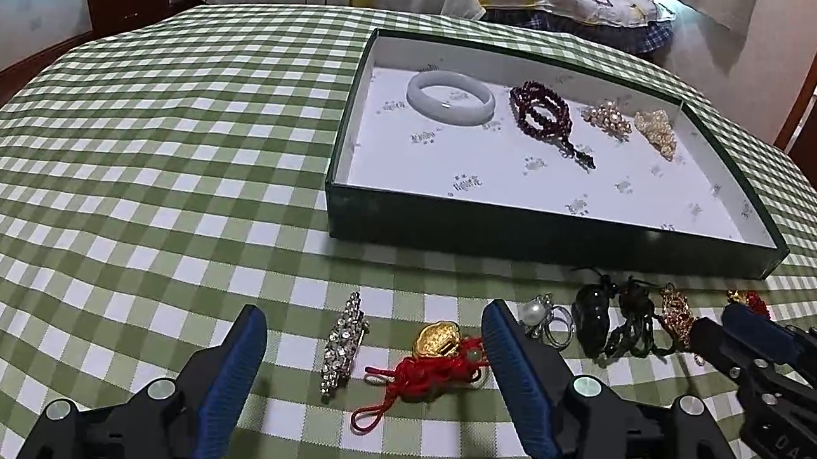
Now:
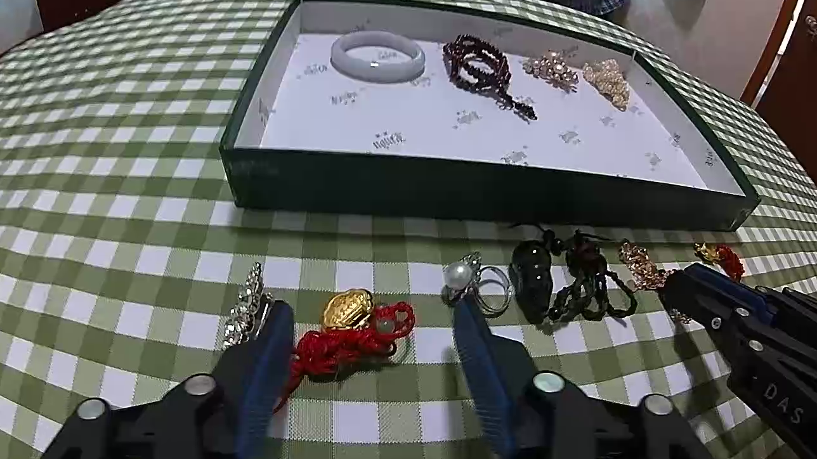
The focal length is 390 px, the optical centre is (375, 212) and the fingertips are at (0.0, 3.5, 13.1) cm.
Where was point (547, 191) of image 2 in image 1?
[604, 239]
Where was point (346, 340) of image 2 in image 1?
[438, 366]
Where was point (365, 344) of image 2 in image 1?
[456, 371]
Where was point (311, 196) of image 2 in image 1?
[400, 233]
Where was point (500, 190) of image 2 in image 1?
[564, 236]
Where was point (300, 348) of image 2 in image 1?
[398, 372]
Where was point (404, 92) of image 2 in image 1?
[477, 135]
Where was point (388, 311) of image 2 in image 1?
[474, 342]
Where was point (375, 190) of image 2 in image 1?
[458, 231]
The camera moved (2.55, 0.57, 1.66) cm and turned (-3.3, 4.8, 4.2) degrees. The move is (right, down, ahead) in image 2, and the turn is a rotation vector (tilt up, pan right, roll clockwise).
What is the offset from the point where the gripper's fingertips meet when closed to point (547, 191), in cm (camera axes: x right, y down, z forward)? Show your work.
In image 1: (604, 239)
Lens distortion: too large to triangulate
Depth by eye ≈ 16.0 cm
Right of the camera ≈ 7.6 cm
Down from the camera ≈ -0.9 cm
Offset = (right, down, depth) - fingertips = (7.6, -0.9, 16.0) - (0.0, 3.5, 13.1) = (7.6, -4.4, 2.9) cm
Would the fingertips close on that exact spot? no
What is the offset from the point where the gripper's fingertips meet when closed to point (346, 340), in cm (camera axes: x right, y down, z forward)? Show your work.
In image 1: (438, 366)
Lens distortion: too large to triangulate
Depth by eye ≈ 12.2 cm
Right of the camera ≈ -1.0 cm
Down from the camera ≈ 4.2 cm
Offset = (right, down, depth) - fingertips = (-1.0, 4.2, 12.2) - (0.0, 3.5, 13.1) = (-1.0, 0.7, -0.9) cm
Would the fingertips close on that exact spot? yes
